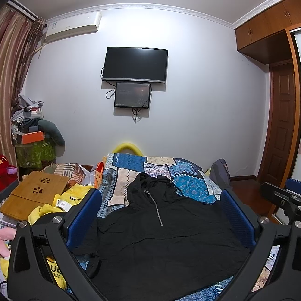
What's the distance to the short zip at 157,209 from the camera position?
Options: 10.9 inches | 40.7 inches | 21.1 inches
21.1 inches

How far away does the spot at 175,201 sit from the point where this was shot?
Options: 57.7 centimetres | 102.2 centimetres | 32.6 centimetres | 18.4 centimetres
57.7 centimetres

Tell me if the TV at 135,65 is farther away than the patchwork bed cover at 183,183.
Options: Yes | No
Yes

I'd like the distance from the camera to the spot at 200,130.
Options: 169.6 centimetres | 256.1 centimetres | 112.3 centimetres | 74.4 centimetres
169.6 centimetres

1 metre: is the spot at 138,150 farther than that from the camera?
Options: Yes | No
Yes

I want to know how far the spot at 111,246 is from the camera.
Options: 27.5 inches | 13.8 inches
13.8 inches

